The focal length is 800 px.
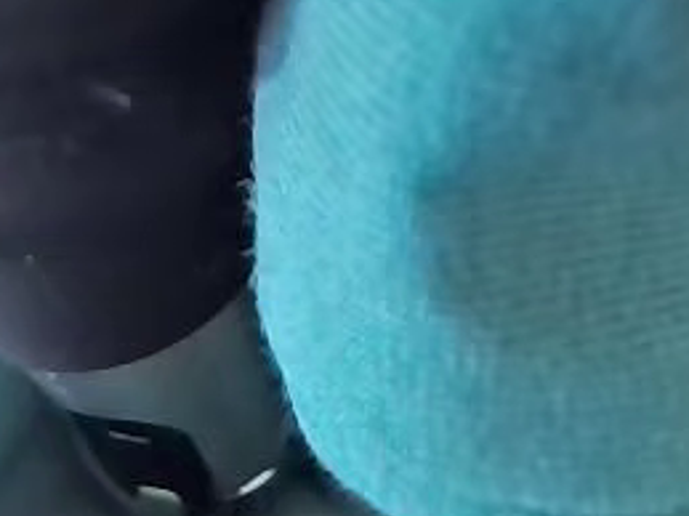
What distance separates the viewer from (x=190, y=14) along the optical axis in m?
0.054

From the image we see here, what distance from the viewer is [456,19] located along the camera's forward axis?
0.148ft

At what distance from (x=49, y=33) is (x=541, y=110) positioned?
0.031 m

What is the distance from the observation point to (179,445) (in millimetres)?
81

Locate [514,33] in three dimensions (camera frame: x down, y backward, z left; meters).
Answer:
(-0.013, -0.044, -0.010)

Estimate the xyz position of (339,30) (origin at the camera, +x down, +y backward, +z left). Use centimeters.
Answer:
(-1.4, -4.9, 0.0)

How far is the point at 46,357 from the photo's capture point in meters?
0.071

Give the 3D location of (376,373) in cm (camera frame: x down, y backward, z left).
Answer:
(0.7, -5.4, -0.2)

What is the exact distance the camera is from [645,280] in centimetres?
4.9

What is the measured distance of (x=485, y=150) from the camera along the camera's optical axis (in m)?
0.047

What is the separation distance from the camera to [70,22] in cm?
5.2

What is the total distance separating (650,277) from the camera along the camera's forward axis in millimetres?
49

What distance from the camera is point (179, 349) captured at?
0.237 feet
